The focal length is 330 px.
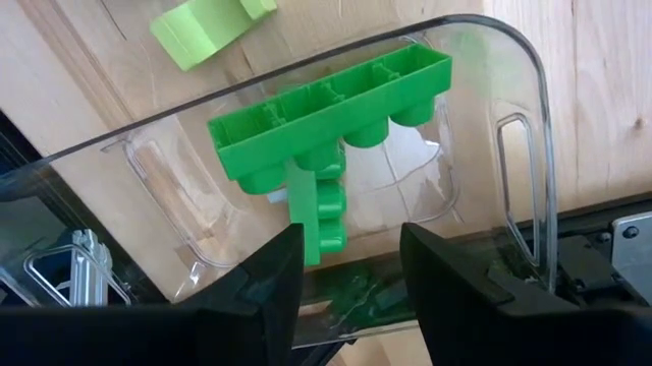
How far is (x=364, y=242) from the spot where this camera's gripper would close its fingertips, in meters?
0.179

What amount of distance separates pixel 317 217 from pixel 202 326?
0.613 ft

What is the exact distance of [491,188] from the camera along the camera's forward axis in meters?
0.252

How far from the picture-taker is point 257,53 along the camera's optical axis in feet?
0.703

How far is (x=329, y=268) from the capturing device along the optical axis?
0.295m

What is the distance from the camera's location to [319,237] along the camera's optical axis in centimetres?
23.5

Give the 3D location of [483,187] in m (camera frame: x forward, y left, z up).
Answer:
(0.252, -0.120, -0.003)

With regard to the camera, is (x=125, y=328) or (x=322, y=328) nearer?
(x=125, y=328)

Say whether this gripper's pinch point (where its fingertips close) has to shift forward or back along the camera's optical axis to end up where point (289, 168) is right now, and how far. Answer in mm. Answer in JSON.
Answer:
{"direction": "forward", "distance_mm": 89}

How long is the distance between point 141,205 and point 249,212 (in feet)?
0.311

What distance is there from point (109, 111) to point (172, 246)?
125 millimetres

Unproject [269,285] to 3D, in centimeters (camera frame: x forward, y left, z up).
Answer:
(6.4, 1.1, -2.0)

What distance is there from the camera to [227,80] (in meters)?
0.224

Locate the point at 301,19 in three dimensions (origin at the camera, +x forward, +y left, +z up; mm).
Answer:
(202, 15, 101)

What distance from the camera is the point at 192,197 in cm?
27.0

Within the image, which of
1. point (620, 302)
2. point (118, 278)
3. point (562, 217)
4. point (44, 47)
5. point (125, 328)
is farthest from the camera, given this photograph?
point (118, 278)

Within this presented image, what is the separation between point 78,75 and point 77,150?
63 millimetres

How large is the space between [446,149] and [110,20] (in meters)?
0.240

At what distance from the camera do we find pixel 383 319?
0.768ft

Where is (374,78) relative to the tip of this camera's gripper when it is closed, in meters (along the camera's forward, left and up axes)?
(0.069, -0.015, 0.075)

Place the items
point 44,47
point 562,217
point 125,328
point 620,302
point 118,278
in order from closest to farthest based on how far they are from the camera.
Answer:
point 125,328 < point 620,302 < point 44,47 < point 562,217 < point 118,278

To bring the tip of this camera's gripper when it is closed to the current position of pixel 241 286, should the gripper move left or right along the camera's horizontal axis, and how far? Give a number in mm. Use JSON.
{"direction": "left", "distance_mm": 27}

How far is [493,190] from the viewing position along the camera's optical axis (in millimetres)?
253

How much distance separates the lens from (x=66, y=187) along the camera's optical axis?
27.6 cm

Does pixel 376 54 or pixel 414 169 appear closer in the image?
pixel 376 54

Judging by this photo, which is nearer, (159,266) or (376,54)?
(376,54)

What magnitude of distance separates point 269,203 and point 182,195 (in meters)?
0.072
